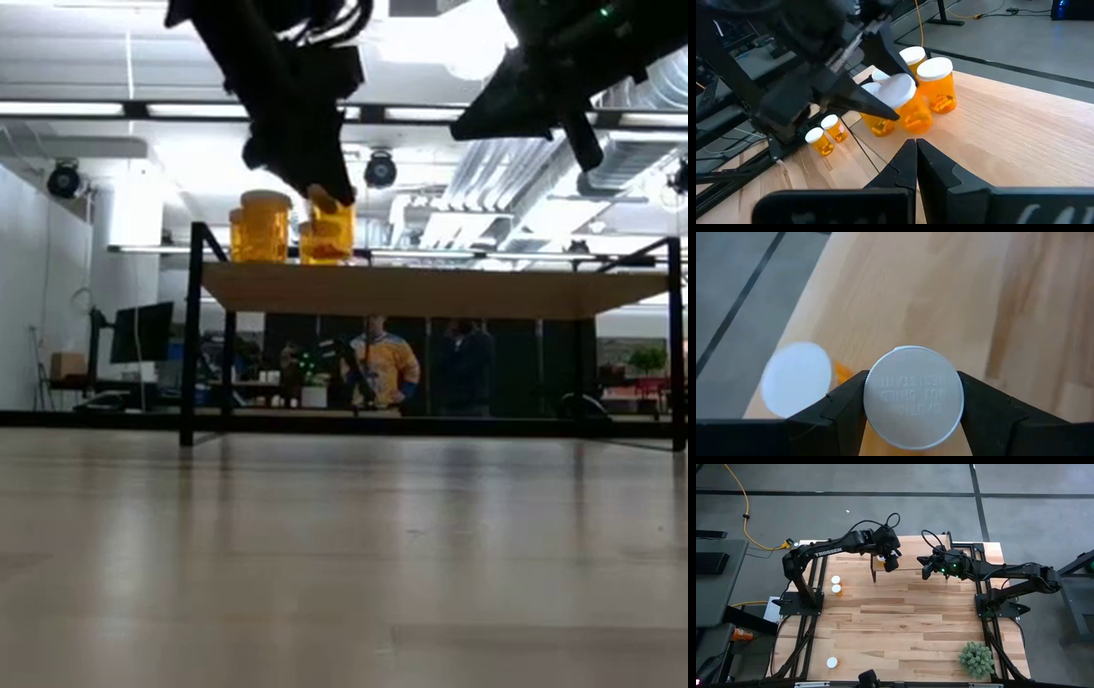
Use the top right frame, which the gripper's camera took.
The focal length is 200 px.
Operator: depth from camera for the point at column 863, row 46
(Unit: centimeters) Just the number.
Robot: 21.8
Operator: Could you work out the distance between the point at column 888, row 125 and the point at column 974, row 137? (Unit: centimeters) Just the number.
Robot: 11.5
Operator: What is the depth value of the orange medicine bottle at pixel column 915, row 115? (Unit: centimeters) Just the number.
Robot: 25.4
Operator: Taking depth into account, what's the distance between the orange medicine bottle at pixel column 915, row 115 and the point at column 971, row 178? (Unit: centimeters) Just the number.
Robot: 19.1
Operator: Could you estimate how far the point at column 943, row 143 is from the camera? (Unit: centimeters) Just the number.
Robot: 24.2
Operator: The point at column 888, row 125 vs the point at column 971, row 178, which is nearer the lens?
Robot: point at column 971, row 178
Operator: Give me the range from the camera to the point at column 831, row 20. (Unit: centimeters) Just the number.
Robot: 17.3
